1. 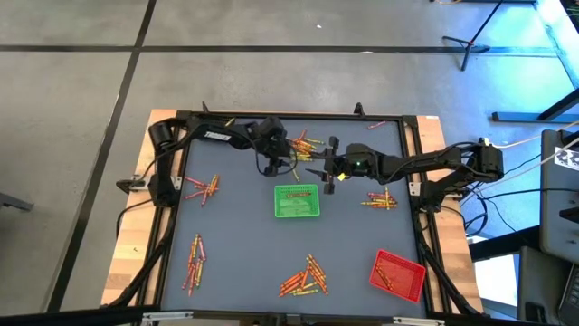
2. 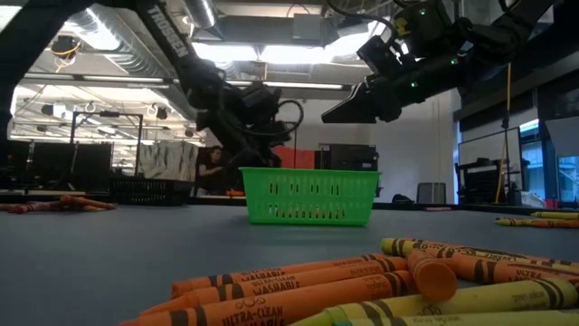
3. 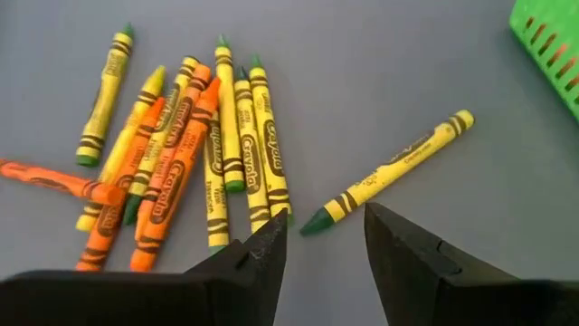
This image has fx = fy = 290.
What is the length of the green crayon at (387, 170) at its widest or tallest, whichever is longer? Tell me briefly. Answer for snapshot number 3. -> Estimated 9.4 cm.
